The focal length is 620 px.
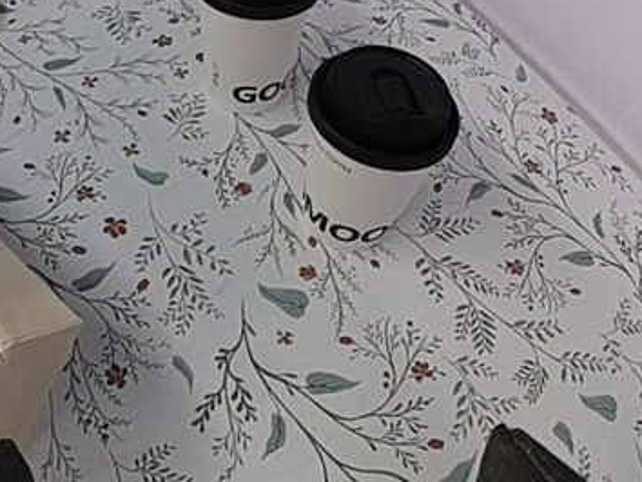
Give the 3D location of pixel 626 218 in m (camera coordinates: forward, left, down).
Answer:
(0.485, -0.260, -0.012)

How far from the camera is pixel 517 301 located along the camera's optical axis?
41.9 centimetres

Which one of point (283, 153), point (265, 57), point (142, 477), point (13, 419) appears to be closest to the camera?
point (13, 419)

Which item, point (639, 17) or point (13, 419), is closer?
point (13, 419)

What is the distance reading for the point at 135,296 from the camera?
0.37 m

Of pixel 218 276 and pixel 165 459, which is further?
pixel 218 276

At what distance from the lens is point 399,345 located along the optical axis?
385 millimetres

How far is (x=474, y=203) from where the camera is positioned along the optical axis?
463 millimetres

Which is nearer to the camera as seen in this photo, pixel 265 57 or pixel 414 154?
pixel 414 154

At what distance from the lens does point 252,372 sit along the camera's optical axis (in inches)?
14.04

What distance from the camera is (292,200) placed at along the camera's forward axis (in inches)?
17.05

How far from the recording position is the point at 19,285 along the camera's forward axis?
0.26m

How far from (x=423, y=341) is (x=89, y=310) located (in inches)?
8.18

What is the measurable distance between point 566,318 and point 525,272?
4.5 centimetres

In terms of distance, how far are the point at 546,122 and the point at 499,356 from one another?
0.25 metres

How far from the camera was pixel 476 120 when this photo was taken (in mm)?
516

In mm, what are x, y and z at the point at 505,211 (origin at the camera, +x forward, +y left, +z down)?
(463, -142, -20)

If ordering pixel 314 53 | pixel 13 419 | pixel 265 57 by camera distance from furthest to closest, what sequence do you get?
pixel 314 53
pixel 265 57
pixel 13 419

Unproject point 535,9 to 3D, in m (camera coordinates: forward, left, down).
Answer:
(0.576, -0.225, -0.228)

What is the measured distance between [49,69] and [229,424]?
323 millimetres

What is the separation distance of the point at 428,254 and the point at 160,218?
0.608ft

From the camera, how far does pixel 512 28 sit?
61.2cm

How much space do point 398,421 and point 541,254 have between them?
176 mm
